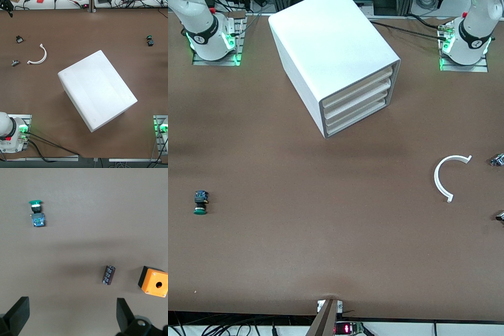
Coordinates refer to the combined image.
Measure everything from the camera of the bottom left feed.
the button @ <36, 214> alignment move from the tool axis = left: 0.13 m / up: 0.13 m
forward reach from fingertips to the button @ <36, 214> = 0.31 m
